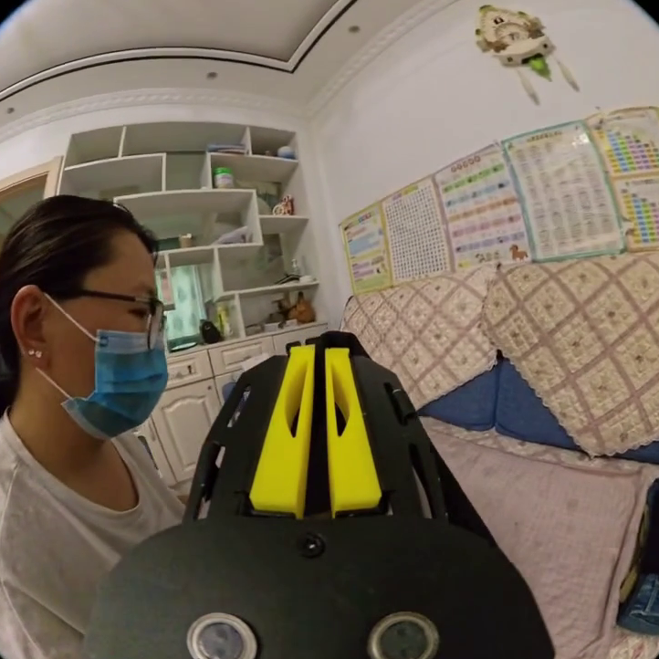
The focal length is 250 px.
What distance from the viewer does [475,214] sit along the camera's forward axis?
114.4 centimetres

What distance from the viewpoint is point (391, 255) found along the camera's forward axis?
5.509 feet

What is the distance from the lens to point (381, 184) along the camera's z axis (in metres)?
1.605

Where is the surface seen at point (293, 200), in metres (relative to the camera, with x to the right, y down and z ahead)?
(-0.331, -1.195, 2.200)

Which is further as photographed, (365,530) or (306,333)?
(306,333)

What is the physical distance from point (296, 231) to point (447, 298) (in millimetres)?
1691

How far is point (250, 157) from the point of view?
5.864ft

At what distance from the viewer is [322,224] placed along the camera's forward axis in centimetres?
210.4

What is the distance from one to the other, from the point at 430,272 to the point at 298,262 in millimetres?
1293

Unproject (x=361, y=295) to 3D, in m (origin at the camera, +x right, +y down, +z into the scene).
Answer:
(0.208, -0.221, 1.630)

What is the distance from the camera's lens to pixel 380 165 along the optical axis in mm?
1563

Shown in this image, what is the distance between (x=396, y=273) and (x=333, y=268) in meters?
0.656

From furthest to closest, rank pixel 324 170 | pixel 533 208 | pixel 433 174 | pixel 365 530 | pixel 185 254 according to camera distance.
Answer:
pixel 324 170 → pixel 185 254 → pixel 433 174 → pixel 533 208 → pixel 365 530

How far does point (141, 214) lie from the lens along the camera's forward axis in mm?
1586

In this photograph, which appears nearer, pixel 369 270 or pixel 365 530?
pixel 365 530

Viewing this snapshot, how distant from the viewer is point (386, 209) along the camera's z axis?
1.623m

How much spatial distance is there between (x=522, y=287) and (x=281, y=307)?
1932 mm

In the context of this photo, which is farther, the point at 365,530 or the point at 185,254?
the point at 185,254

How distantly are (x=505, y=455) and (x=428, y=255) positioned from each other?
1163 millimetres

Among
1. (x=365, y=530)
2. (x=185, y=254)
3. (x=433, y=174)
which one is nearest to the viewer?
(x=365, y=530)

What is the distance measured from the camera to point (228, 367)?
1790 mm

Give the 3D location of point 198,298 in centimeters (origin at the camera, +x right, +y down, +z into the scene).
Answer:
(-117.9, -29.7, 213.0)

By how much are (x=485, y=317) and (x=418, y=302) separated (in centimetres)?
33.3
